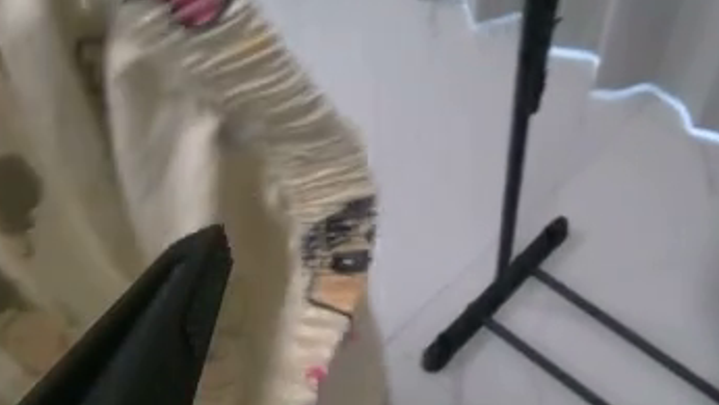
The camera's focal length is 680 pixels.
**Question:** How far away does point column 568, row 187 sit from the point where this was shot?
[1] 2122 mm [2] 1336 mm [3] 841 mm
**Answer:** [2]

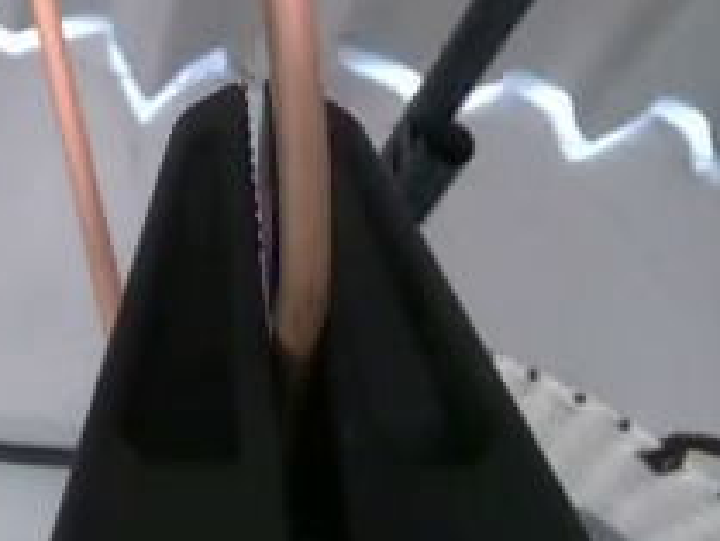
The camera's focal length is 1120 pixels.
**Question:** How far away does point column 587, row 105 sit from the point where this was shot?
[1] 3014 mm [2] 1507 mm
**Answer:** [2]

